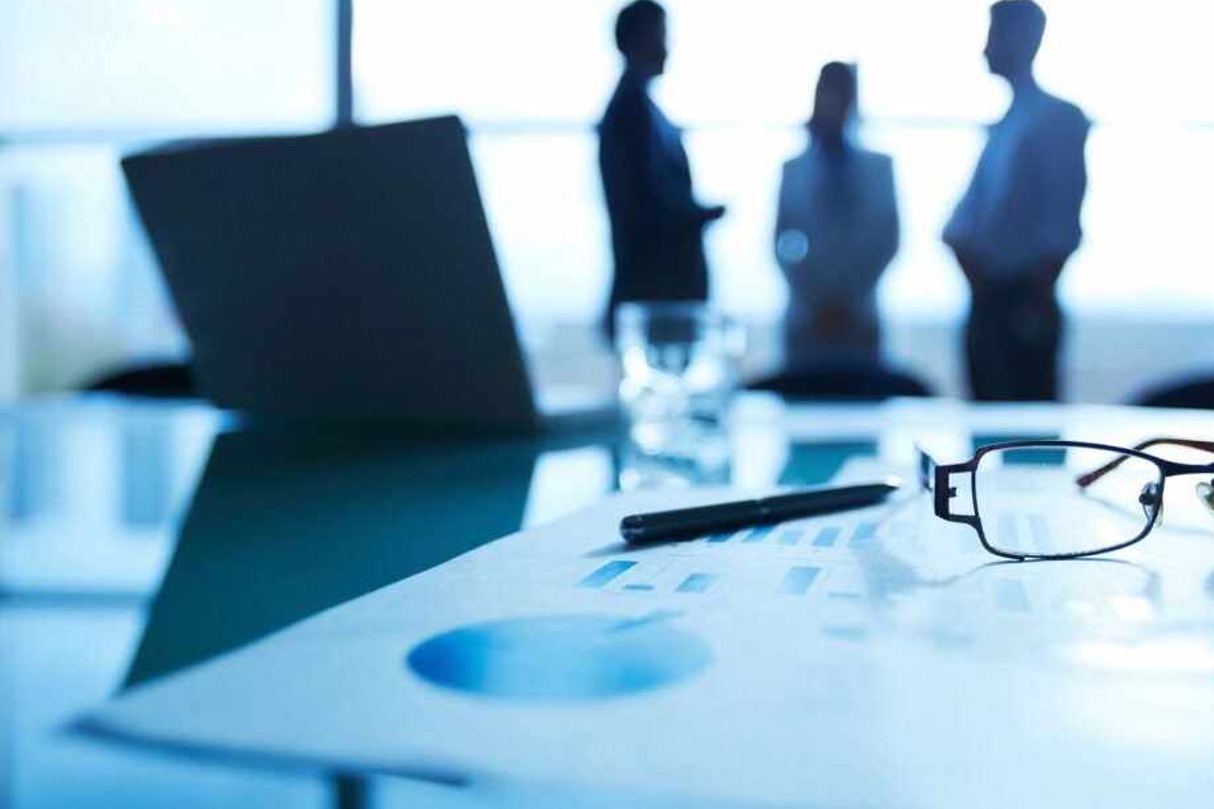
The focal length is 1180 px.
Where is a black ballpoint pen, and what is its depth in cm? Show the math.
Pixel: (748, 512)
Edge pixels: (620, 530), (898, 486)
Span in the image = sqrt((898 - 620)^2 + (530 - 486)^2) = 281 px
Physical span ≈ 11.1 cm
Distance from the camera = focal length * physical span / span in the image = 1180 * 11.1 / 281 = 46.6 cm
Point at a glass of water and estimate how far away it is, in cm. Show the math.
Pixel: (676, 368)
Edge pixels: (667, 448), (683, 302)
Span in the image = sqrt((683 - 667)^2 + (448 - 302)^2) = 147 px
Physical span ≈ 9.8 cm
Distance from the camera = focal length * physical span / span in the image = 1180 * 9.8 / 147 = 78.7 cm
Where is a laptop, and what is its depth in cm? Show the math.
Pixel: (342, 280)
Edge pixels: (121, 162), (611, 415)
Span in the image = sqrt((611 - 121)^2 + (415 - 162)^2) = 551 px
Physical span ≈ 33.8 cm
Distance from the camera = focal length * physical span / span in the image = 1180 * 33.8 / 551 = 72.4 cm
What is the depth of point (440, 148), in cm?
63.8
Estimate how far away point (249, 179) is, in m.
0.711
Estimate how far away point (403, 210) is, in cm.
66.8
